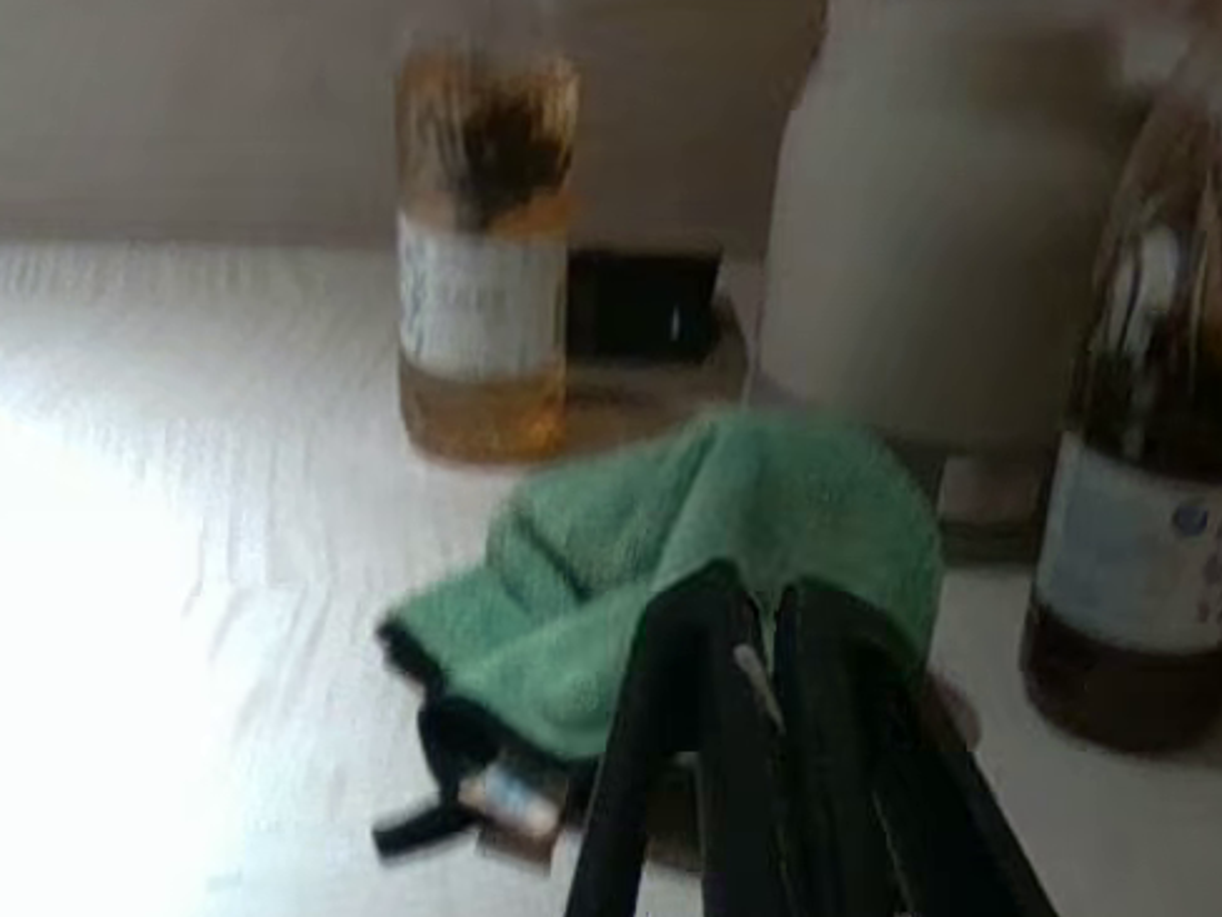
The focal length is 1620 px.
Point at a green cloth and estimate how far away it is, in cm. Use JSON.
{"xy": [775, 494], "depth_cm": 44.9}
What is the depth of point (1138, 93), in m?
0.481
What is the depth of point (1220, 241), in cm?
41.0
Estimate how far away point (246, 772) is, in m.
0.461
